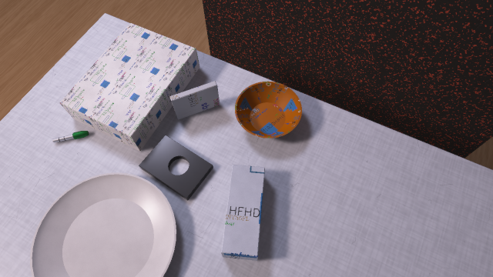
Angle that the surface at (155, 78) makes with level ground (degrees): 0°
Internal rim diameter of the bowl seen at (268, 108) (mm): 91 millimeters
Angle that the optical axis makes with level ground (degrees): 62°
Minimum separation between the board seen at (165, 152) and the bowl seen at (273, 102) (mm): 66 millimeters
